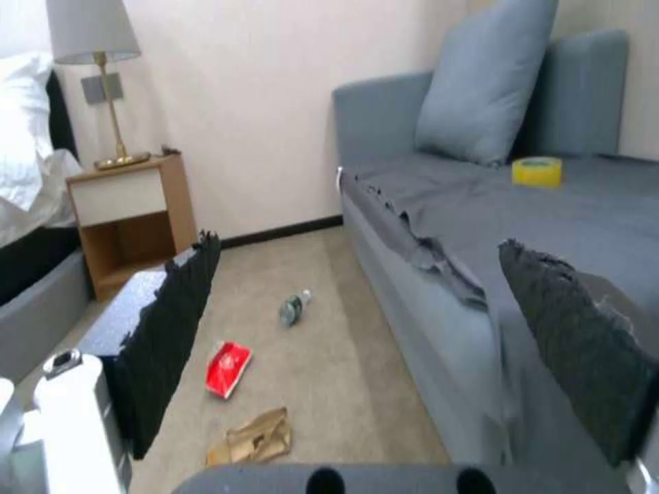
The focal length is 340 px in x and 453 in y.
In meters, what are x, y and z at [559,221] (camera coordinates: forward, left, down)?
(0.656, -0.456, -0.039)

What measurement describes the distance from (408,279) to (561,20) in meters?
1.10

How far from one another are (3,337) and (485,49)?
1.75 meters

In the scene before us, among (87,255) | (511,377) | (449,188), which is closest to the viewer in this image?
(511,377)

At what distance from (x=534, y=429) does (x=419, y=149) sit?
1.35 m

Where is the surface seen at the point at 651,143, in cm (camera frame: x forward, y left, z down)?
(94.7, -91.6, -22.4)

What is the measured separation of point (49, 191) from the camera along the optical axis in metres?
1.23

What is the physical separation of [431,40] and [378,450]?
1.65 m

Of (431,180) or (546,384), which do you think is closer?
(546,384)

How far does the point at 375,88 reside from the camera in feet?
5.49

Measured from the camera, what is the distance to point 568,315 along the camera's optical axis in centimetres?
8.3

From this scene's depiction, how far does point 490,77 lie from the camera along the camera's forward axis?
1.14m

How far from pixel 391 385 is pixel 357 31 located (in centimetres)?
143.0

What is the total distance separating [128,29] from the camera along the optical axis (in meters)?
1.43

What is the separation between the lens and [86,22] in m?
1.31

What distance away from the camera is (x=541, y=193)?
0.81m

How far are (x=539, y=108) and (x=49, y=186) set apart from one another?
1.78 m

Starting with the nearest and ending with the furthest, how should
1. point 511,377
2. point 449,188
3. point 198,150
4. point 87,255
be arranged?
point 511,377 < point 449,188 < point 87,255 < point 198,150

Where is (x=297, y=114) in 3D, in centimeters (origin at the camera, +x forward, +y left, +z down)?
(180.2, 17.5, -54.0)

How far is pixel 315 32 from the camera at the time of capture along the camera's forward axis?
1.72 m

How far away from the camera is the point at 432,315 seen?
1.858 ft

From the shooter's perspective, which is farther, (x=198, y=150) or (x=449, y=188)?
(x=198, y=150)

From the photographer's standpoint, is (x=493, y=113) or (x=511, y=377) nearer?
(x=511, y=377)
